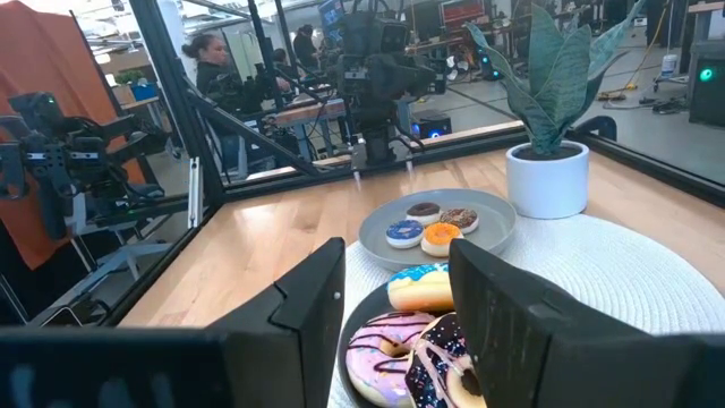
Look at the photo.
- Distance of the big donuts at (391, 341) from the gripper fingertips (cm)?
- Approx. 19.0 centimetres.
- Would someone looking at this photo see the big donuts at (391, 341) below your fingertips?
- Yes.
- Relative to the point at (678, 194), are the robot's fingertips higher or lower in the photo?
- Lower.
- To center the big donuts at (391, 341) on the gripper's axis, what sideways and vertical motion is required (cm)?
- Right: 1.2 centimetres / down: 13.9 centimetres.
